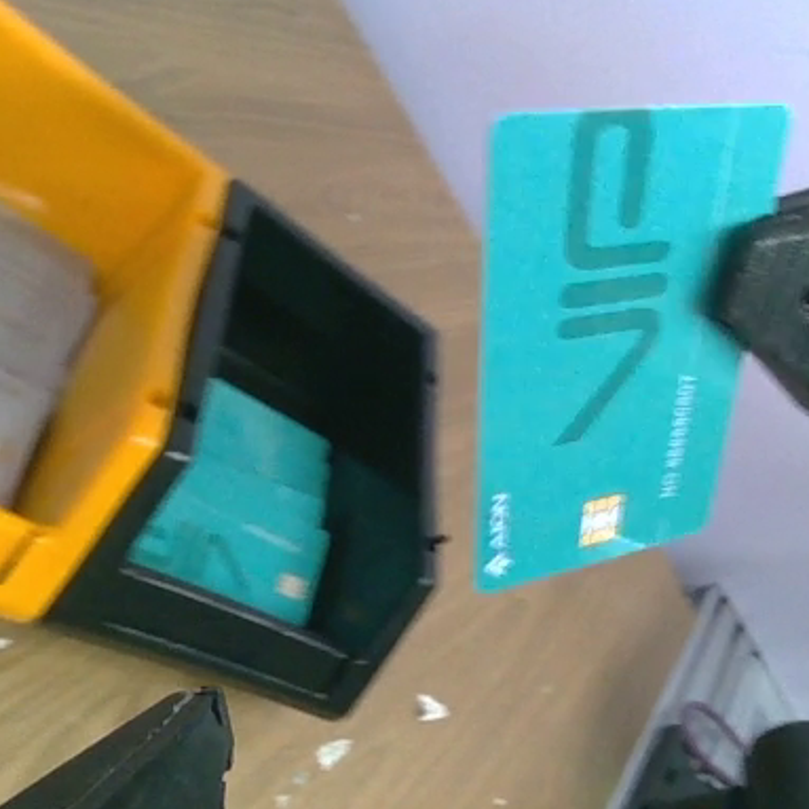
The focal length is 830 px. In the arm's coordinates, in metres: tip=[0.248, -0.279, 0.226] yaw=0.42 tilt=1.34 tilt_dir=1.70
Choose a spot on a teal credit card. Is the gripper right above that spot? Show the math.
Teal credit card: at (626, 328)
Going straight down, the gripper lands: left of the picture
Gap right in the picture ≈ 0.009 m
Gap up in the picture ≈ 0.069 m
Picture right, in the arm's axes = (cos(yaw), sin(yaw)) = (cos(0.42), sin(0.42)) = (0.913, 0.408)
Picture up, in the arm's axes = (-sin(yaw), cos(yaw)) = (-0.408, 0.913)
Move = gap right × picture right + gap up × picture up = 0.009 × (0.913, 0.408) + 0.069 × (-0.408, 0.913) = (-0.020, 0.067) m
Goal = tip + move = (0.248, -0.279) + (-0.020, 0.067) = (0.228, -0.212) m
Length of the move = √((-0.020)² + 0.067²) = 0.070 m
Lined up (within 0.02 m)? 0.070 ≥ 0.02, so no
